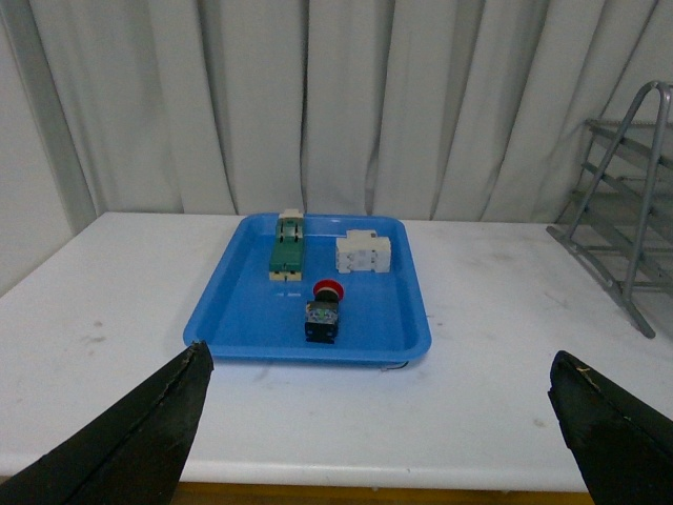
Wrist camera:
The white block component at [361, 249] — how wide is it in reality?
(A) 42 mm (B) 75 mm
B
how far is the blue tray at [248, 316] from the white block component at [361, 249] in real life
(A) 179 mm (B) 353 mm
A
